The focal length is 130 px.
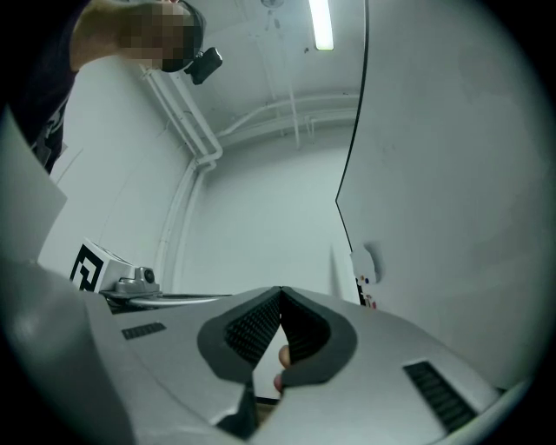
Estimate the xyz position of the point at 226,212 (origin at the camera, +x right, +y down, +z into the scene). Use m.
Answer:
(-0.675, -0.129, 1.632)

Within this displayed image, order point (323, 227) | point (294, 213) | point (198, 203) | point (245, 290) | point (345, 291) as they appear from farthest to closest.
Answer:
1. point (198, 203)
2. point (294, 213)
3. point (323, 227)
4. point (245, 290)
5. point (345, 291)

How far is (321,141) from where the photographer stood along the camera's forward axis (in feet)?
6.49

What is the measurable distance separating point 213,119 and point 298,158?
1698 millimetres

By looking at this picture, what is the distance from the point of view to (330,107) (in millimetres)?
1753

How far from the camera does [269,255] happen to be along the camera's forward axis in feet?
4.07

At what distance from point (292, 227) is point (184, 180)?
143.5cm

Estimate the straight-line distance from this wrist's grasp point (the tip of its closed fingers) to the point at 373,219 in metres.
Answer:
0.58

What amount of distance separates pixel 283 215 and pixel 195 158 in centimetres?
149.4

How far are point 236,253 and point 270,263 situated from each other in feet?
1.28

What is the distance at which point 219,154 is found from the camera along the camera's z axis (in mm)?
1605

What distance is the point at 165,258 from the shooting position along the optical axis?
0.99 meters

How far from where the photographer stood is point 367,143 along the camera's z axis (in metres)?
0.42

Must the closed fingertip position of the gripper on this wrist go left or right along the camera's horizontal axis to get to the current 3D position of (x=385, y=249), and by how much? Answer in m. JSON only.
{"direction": "right", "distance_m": 0.433}

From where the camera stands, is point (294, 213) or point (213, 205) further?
point (213, 205)

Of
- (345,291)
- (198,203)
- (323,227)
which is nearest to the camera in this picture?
(345,291)

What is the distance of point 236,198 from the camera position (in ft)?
5.62

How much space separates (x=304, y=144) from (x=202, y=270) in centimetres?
235.8

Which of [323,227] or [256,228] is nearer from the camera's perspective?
[323,227]

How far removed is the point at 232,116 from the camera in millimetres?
1855

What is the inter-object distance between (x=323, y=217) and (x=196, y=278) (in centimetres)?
153.9

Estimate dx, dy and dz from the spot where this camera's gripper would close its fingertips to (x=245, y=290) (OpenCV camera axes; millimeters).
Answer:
(-300, 584, 1016)

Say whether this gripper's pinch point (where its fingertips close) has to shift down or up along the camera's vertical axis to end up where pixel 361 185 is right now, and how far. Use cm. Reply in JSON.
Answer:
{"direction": "up", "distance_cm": 23.0}

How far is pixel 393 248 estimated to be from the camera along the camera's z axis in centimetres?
38.5

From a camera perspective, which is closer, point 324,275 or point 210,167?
point 324,275

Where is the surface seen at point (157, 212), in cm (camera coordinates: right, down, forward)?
(-122.0, -10.0, 104.8)

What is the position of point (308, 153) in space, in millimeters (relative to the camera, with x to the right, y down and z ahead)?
(471, -1068, 1865)
